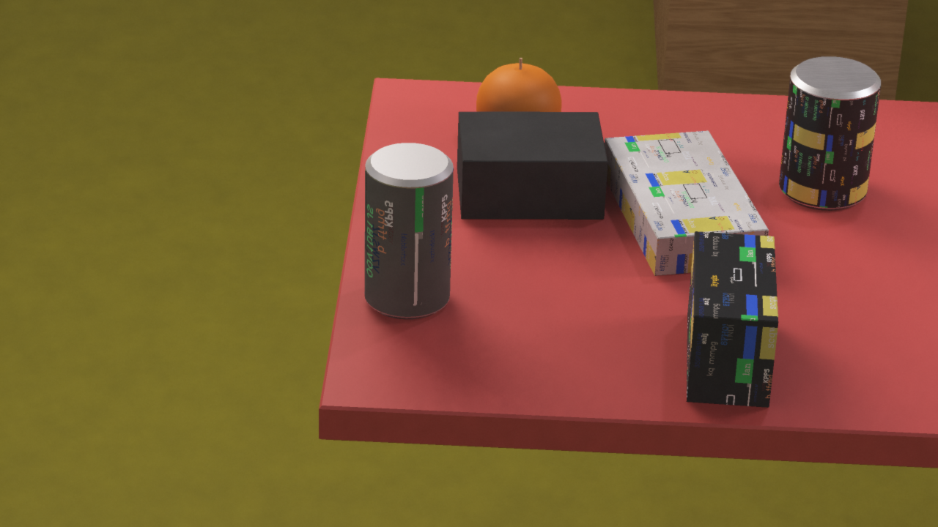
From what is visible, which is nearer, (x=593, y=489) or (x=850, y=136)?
(x=850, y=136)

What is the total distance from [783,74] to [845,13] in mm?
132

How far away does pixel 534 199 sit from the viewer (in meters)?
1.985

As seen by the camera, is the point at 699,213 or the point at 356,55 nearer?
the point at 699,213

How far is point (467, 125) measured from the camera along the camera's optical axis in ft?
6.616

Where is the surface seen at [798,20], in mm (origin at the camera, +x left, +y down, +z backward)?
(-486, -358, -3586)

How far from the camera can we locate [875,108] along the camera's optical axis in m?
1.988

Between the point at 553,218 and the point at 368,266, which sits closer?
the point at 368,266

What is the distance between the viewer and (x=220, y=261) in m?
3.324

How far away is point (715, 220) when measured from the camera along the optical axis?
76.01 inches

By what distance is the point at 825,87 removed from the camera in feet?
6.469

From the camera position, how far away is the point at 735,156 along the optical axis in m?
2.099

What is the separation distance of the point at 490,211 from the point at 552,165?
65mm

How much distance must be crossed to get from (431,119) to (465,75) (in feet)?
5.579

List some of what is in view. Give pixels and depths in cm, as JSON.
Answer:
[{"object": "box", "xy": [731, 320], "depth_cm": 173.2}]

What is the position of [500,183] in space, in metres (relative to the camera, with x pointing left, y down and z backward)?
(-0.025, -0.065, -1.976)

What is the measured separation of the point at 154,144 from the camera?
142.03 inches

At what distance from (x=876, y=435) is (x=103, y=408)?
4.824 feet
